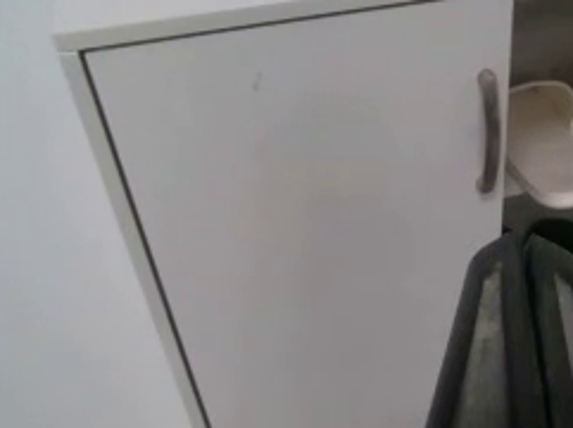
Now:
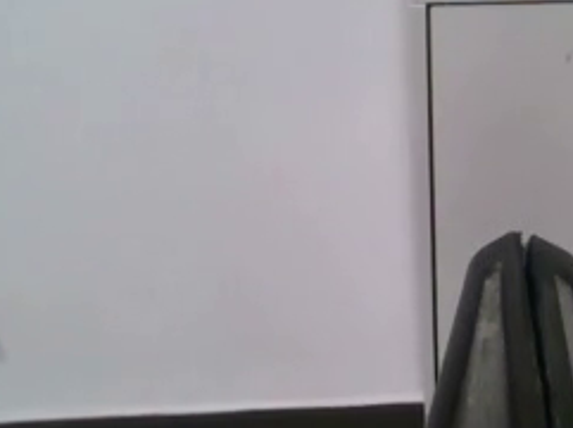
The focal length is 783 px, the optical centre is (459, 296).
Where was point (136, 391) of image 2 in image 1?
out of view
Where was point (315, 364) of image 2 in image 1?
out of view
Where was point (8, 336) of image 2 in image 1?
out of view
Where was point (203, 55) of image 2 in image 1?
out of view
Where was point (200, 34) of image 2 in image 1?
out of view
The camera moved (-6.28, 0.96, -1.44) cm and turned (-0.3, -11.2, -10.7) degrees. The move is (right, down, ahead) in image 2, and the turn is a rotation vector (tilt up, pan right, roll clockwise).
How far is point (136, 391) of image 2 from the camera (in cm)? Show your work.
Match in image 1: out of view, so can't triangulate
Depth ≈ 94.5 cm
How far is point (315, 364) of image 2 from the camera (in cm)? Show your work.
Match in image 1: out of view, so can't triangulate
Depth ≈ 93.4 cm
